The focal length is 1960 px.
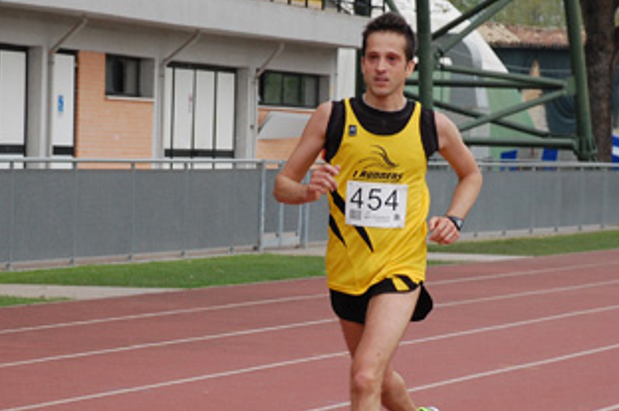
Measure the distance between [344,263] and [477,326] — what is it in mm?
10404

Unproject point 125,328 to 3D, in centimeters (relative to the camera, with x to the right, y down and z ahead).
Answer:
(-159, 106, 1696)

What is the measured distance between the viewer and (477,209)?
35.9 metres

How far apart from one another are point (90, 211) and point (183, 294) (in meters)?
5.00

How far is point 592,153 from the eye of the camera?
42856mm

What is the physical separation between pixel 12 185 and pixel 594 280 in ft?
24.3

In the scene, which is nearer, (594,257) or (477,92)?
(594,257)

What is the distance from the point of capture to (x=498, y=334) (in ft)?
56.5

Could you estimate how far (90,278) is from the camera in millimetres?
23123

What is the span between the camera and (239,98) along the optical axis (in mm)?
39365

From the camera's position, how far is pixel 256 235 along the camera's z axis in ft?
96.9

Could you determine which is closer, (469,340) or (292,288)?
(469,340)

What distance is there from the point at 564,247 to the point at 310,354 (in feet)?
61.1

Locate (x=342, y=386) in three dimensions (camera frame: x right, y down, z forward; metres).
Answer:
(0.22, 1.22, 13.20)

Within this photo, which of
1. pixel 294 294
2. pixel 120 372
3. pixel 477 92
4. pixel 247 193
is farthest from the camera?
pixel 477 92

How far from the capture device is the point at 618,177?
4171 centimetres

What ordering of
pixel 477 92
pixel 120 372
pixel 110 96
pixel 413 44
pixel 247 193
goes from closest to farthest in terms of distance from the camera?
1. pixel 413 44
2. pixel 120 372
3. pixel 247 193
4. pixel 110 96
5. pixel 477 92

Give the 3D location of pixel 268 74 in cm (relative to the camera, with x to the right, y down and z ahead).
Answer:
(-84, -269, 4051)

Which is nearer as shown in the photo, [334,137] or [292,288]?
[334,137]

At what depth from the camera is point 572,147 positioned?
43045mm

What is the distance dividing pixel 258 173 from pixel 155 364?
15204mm

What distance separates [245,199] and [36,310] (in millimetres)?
10914

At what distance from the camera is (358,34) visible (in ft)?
132
